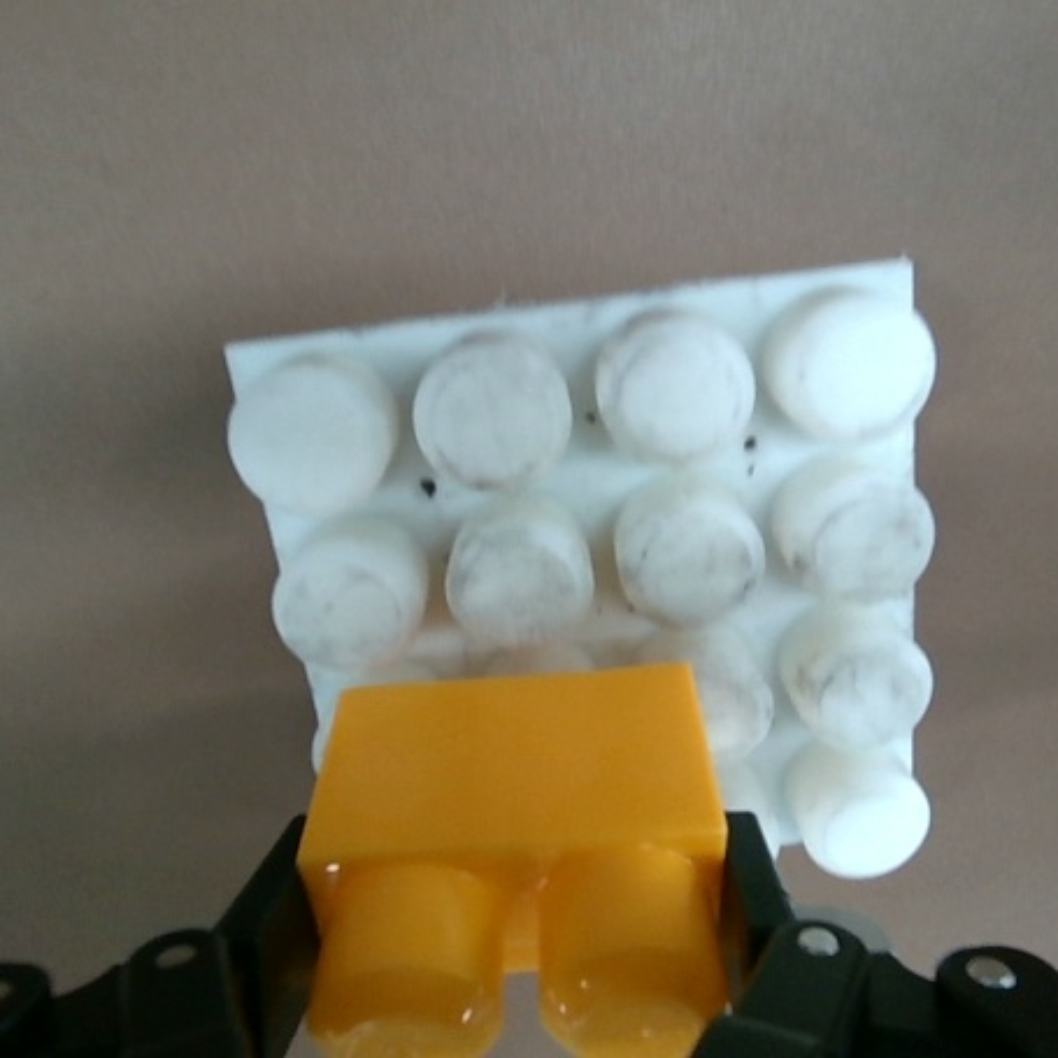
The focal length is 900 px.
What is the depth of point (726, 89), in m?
0.154
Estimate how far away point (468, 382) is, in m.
0.144
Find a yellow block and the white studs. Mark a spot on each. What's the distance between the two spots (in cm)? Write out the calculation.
Yellow block: pixel (515, 838), depth ≈ 13.0 cm
White studs: pixel (491, 408), depth ≈ 14.5 cm
Gap in the image plane ≈ 6.4 cm
Depth gap = 14.5 − 13.0 = 1.5 cm
Distance = √(gap in the image plane² + depth gap²) = √(6.4² + 1.5²) = 6.6 cm
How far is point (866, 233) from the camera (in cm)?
16.4
